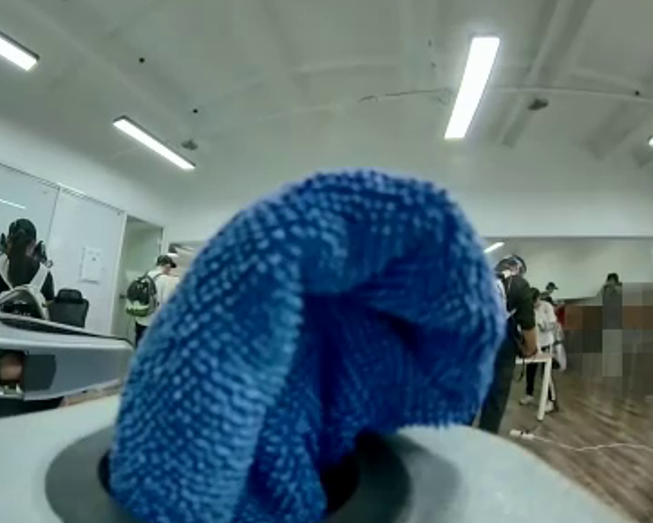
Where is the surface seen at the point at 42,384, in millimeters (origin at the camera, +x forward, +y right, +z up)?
(80, -131, -66)

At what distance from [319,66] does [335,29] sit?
18.76 inches

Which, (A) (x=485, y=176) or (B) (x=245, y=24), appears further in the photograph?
(A) (x=485, y=176)

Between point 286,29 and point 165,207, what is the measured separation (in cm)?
327.0

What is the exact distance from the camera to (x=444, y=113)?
124.08 inches

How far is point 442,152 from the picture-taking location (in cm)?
366.9

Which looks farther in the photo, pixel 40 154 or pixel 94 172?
pixel 94 172

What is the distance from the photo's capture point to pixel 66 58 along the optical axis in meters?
1.490

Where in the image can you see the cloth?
[306,339]

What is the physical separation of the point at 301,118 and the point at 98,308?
12.254 ft

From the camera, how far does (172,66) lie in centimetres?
217.2

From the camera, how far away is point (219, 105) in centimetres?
293.3

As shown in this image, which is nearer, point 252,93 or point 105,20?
point 105,20

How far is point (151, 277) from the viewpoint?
2545 millimetres

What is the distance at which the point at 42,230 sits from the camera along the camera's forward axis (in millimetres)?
1916

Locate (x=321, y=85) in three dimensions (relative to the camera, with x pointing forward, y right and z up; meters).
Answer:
(2.830, 0.038, 1.991)

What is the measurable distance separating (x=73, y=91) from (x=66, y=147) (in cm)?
70.9

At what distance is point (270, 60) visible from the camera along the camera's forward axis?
7.866 ft
